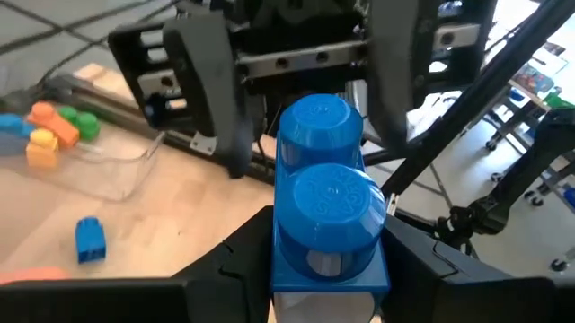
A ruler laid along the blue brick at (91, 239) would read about 6 centimeters.
